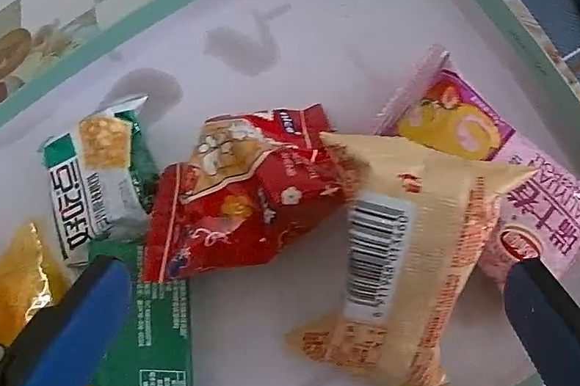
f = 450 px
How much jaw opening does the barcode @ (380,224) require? roughly 1.5 centimetres
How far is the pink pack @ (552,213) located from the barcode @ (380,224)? roughly 6.7 centimetres
